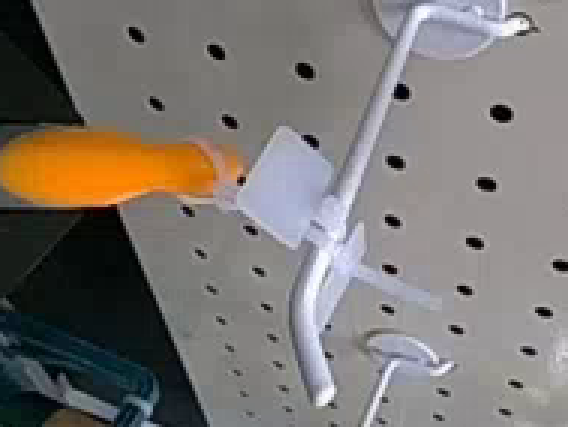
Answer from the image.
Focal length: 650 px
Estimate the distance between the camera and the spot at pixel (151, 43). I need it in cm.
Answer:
20.8 centimetres.
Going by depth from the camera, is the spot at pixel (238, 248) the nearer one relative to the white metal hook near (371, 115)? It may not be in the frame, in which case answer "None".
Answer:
No.
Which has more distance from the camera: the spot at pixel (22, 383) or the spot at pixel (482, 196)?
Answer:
The spot at pixel (22, 383).
